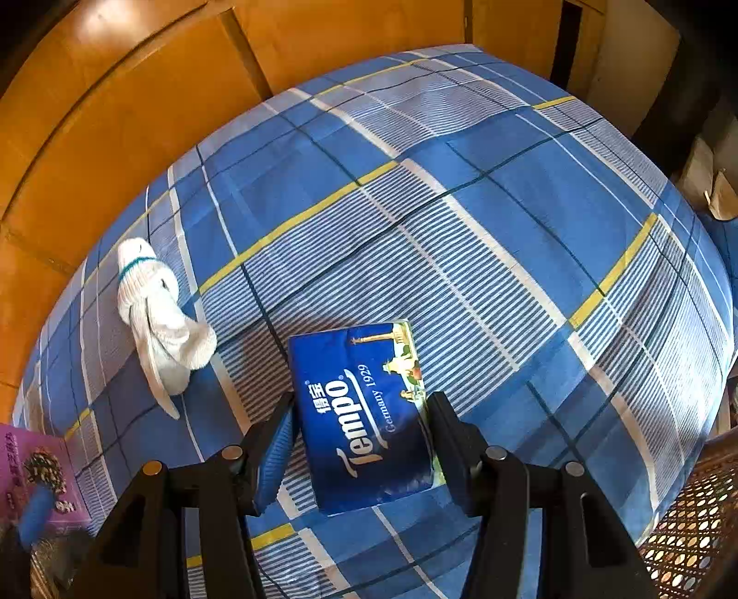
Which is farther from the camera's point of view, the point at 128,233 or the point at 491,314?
the point at 128,233

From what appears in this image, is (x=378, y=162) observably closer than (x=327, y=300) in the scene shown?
No

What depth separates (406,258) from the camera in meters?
0.150

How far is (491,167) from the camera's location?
0.533 ft

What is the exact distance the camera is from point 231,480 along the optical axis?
6.3cm

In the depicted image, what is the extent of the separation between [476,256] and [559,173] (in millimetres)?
115

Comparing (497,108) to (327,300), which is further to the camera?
(497,108)

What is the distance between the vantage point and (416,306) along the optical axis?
0.461 ft

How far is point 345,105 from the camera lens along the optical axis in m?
0.209

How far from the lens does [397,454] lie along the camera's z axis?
0.095 m

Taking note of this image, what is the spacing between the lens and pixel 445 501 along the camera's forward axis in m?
0.107

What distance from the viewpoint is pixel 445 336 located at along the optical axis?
133 mm

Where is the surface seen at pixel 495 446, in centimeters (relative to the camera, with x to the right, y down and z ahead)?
(4.1, 3.9, 7.4)

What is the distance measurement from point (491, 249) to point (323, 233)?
98mm

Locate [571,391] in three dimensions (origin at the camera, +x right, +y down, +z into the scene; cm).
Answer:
(10.5, 3.5, 11.1)

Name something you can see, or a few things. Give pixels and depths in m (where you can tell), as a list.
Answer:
- woven basket (687, 521)
- bed (508, 194): 0.153 m
- blue Tempo tissue pack (365, 415): 0.099 m

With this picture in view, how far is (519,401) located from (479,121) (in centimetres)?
21.8
